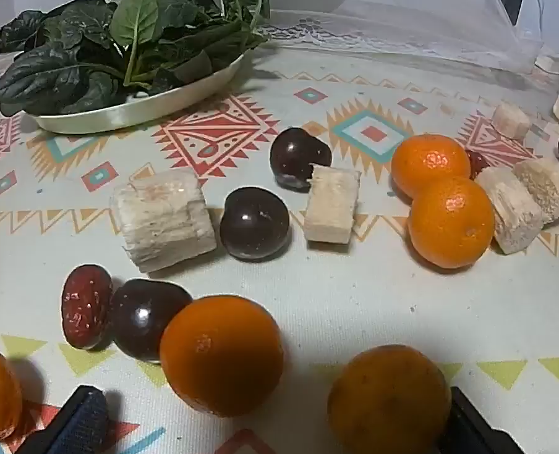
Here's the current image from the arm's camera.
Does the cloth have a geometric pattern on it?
Yes, it does.

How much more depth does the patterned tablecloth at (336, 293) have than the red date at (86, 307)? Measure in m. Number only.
0.025

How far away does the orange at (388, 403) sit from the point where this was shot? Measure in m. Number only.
0.084

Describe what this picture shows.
Small orange fruits, dark round items, wrinkled reddish-brown pieces and pale chunks are spread over a patterned cloth, with a dish of leafy greens at the back.

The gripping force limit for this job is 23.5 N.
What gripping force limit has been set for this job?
The gripping force limit is 23.5 N.

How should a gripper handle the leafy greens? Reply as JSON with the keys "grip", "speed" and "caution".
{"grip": "light", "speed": "slow", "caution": "avoid crushing or tearing the leaves"}

